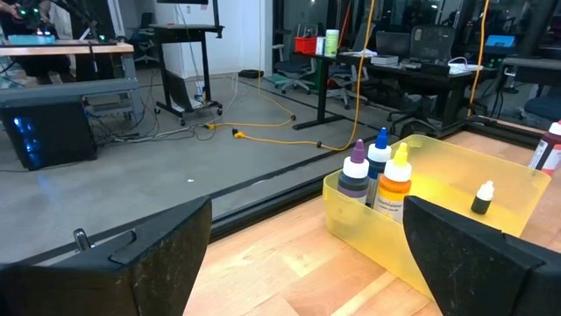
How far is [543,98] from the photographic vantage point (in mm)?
2151

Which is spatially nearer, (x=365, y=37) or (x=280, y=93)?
(x=365, y=37)

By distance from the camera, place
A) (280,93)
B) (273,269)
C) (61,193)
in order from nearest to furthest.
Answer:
1. (273,269)
2. (61,193)
3. (280,93)

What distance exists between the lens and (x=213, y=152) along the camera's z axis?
2.472m

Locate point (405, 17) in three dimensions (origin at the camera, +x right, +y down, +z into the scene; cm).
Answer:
(145.7, -170.1, 334.8)

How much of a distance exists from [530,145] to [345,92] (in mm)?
3009

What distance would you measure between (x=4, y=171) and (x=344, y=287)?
2.819 metres

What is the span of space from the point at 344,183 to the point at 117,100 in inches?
122.87

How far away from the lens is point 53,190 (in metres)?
1.910

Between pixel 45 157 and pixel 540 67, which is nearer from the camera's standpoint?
pixel 540 67

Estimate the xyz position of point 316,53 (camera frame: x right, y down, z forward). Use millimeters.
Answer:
(279, -911, 2392)

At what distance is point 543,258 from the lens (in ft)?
0.199

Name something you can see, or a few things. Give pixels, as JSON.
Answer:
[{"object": "yellow cable", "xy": [273, 125]}]

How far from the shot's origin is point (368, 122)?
10.372 ft

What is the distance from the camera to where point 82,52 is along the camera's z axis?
1909 mm

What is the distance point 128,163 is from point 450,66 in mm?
2509

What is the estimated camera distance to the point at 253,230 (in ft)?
1.174

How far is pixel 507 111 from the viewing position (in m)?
2.501
